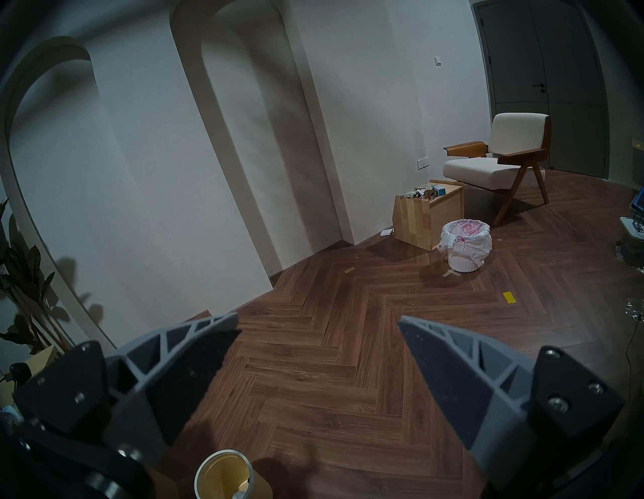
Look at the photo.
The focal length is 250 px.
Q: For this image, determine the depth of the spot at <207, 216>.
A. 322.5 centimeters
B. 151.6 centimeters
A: B.
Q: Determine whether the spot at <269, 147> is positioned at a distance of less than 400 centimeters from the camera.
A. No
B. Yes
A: B.
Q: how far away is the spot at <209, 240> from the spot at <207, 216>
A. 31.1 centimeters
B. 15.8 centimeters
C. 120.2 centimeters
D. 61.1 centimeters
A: B.
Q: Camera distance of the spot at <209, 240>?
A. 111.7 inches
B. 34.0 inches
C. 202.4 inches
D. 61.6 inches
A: D.
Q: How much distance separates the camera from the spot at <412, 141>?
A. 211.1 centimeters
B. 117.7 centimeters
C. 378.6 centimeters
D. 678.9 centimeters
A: A.
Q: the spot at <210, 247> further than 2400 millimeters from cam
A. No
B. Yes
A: A.
